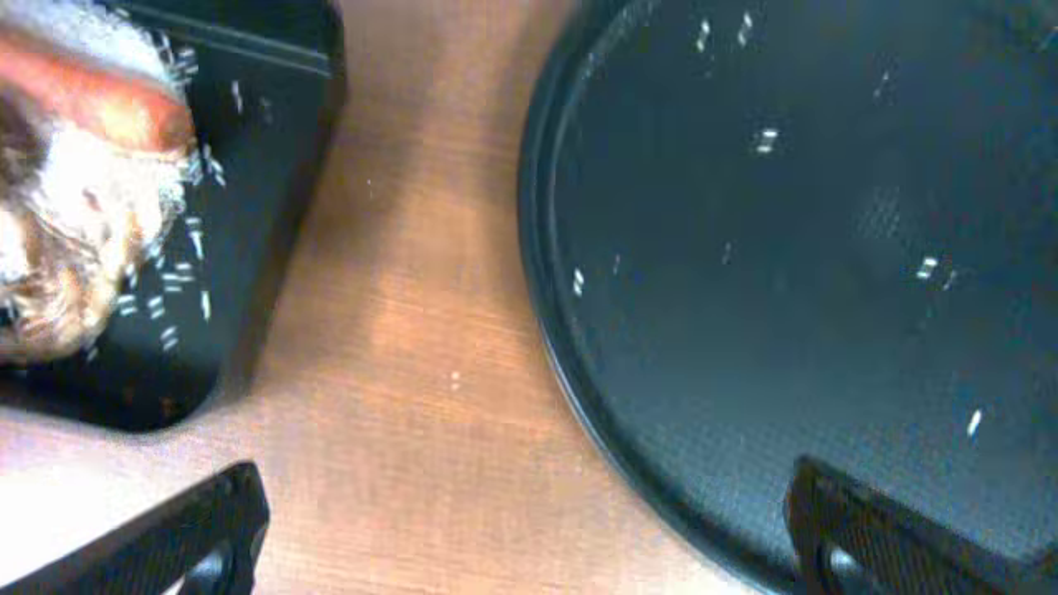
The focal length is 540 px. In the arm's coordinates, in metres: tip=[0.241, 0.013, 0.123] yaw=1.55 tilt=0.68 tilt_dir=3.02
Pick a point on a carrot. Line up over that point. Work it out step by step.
Carrot: at (100, 96)
Where the gripper would land: (501, 449)
Error right in the picture ≈ -0.158 m
Error up in the picture ≈ 0.130 m
Picture right, in the arm's axes = (cos(yaw), sin(yaw)) = (cos(1.55), sin(1.55)) = (0.021, 1.000)
Picture up, in the arm's axes = (-sin(yaw), cos(yaw)) = (-1.000, 0.021)
Move = error right × picture right + error up × picture up = -0.158 × (0.021, 1.000) + 0.130 × (-1.000, 0.021) = (-0.133, -0.155) m
New position = tip + move = (0.241, 0.013) + (-0.133, -0.155) = (0.108, -0.142) m
Distance to move = √((-0.133)² + (-0.155)²) = 0.204 m
Lined up before moving (within 0.02 m)? 0.204 ≥ 0.02, so no
